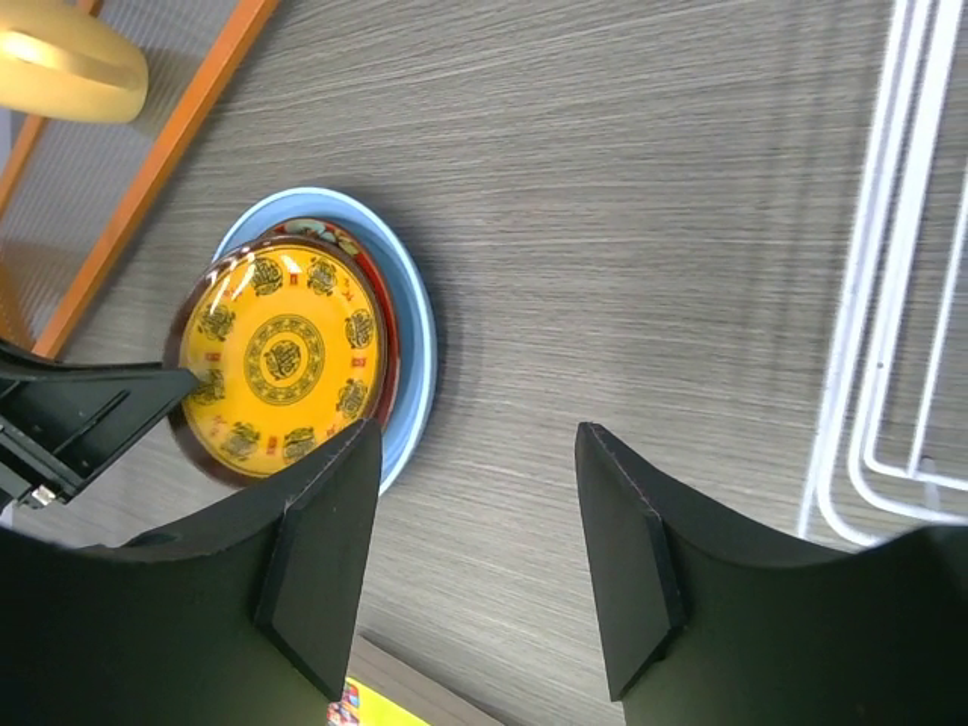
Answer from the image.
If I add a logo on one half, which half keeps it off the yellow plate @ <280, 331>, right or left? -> Right.
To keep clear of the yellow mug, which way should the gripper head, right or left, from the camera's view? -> Right.
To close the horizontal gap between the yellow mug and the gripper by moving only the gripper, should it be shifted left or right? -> Left.
